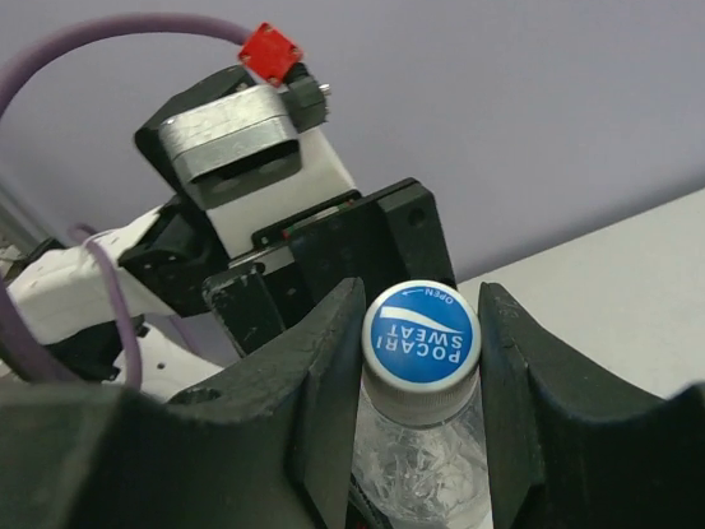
- Depth of the bottle seen at (418, 417) from the viewer, in cm?
- Roughly 13.3 cm.
